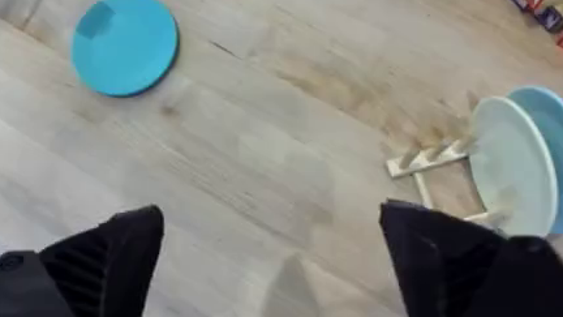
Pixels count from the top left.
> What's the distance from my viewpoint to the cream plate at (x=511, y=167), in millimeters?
365 mm
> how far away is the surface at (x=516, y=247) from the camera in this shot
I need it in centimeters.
14 cm
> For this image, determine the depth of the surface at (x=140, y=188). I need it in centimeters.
47 cm
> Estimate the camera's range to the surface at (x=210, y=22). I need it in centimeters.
50 cm
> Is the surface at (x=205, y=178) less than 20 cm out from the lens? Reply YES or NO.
NO
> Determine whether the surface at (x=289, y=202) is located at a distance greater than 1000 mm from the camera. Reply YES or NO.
NO
